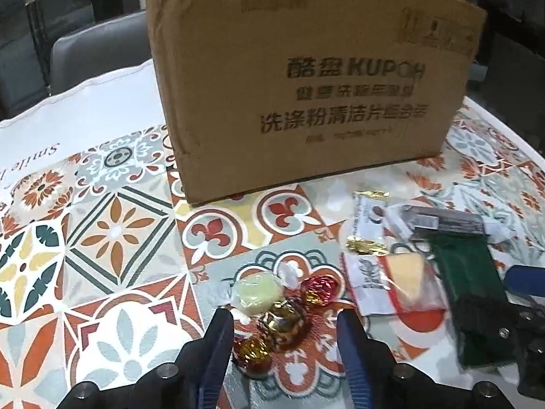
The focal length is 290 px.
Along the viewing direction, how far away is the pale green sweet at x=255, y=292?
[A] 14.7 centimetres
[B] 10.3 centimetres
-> A
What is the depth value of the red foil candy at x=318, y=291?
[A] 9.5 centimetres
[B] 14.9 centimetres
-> B
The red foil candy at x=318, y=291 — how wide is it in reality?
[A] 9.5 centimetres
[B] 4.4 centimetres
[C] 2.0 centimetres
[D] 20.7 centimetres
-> C
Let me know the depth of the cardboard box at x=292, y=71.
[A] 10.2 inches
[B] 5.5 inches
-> B
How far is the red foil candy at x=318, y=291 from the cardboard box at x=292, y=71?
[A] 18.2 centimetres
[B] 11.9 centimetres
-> B
